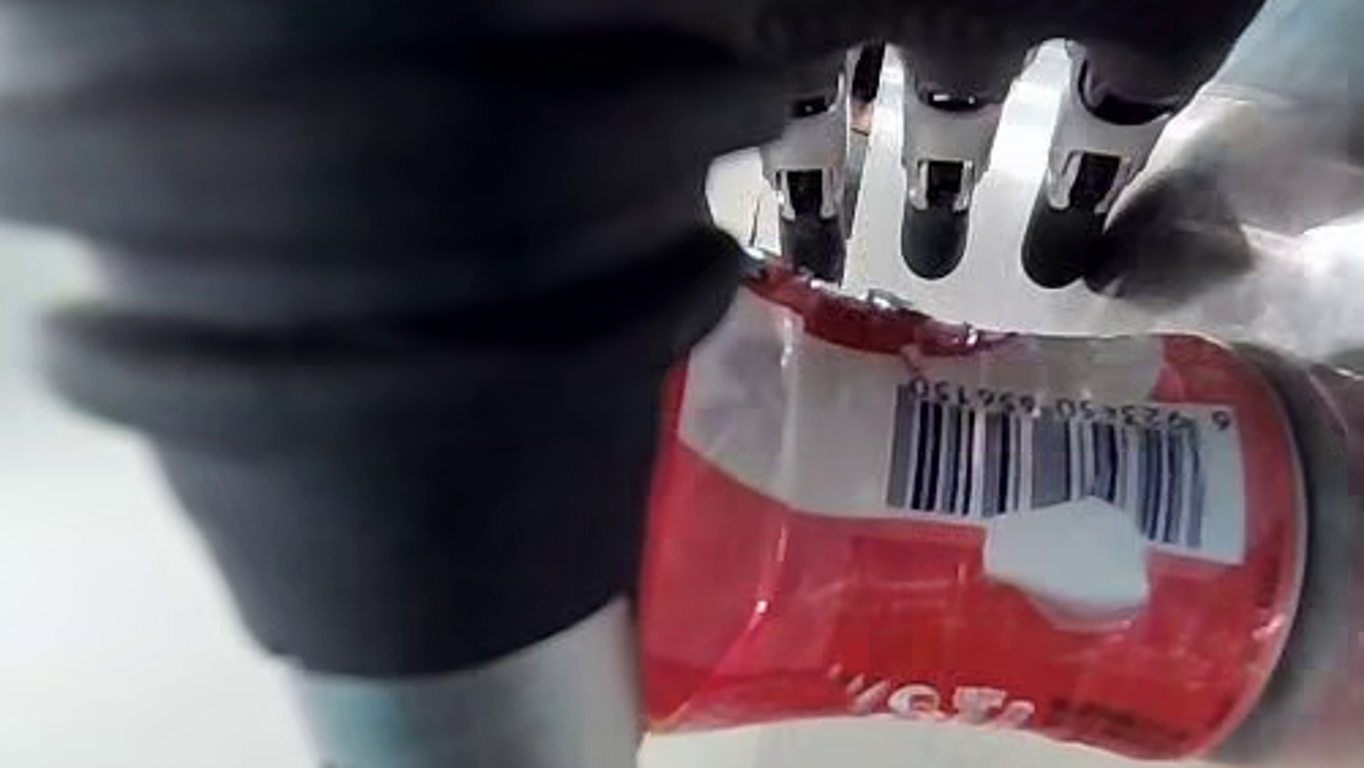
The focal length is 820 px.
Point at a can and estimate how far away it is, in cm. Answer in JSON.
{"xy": [918, 518], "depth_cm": 9.6}
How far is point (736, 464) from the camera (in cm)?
9.2
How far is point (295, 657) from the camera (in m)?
0.061
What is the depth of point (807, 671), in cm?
9.6
